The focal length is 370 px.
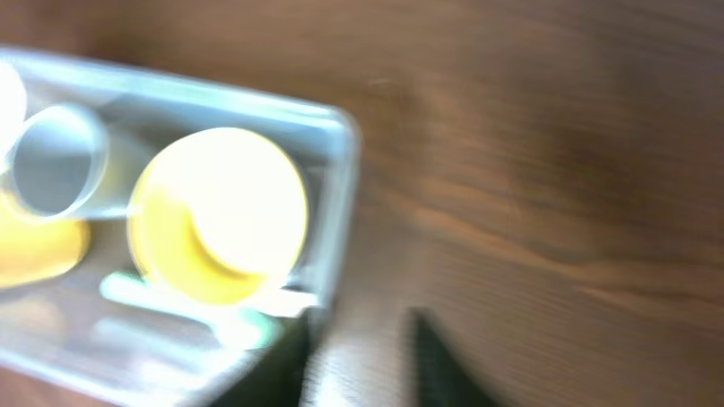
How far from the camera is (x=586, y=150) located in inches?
10.82

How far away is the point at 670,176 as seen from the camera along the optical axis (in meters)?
0.264

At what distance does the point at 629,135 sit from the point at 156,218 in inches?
13.89

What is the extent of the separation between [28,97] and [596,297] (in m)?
0.427

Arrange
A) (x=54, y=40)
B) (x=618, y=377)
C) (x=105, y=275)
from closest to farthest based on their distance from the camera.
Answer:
1. (x=618, y=377)
2. (x=105, y=275)
3. (x=54, y=40)

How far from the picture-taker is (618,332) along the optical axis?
25.7 cm

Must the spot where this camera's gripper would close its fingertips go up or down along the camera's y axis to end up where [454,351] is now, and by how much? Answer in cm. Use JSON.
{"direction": "down", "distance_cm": 7.6}

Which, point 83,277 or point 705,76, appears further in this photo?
point 83,277

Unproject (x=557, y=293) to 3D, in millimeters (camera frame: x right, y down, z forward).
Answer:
(145, 67, 266)

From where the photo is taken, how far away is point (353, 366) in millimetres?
281

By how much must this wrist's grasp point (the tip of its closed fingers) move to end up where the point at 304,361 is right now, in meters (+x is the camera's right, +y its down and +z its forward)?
(-0.011, -0.002, -0.020)

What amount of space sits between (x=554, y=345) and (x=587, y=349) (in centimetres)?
2.2

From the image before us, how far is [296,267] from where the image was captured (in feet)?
0.973

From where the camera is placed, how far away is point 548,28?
0.289 m

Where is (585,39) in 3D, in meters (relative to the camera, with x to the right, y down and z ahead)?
(0.177, -0.128, 0.284)

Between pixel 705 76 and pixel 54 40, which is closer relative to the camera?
pixel 705 76

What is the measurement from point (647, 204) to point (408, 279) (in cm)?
18.2

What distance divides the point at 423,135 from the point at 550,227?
119 mm

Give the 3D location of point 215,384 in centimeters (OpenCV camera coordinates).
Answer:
(-11.6, 14.8, 29.4)

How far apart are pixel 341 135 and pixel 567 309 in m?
0.216

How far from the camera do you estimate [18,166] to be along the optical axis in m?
0.247

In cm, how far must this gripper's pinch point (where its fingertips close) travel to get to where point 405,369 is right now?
20.5

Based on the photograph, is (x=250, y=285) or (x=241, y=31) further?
(x=241, y=31)

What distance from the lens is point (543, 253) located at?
0.271 m

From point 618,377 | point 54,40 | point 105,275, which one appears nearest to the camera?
point 618,377

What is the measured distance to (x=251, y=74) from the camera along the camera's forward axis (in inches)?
12.72

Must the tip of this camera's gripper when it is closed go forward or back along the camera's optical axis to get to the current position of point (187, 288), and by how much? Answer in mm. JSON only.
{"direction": "forward", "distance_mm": 160}
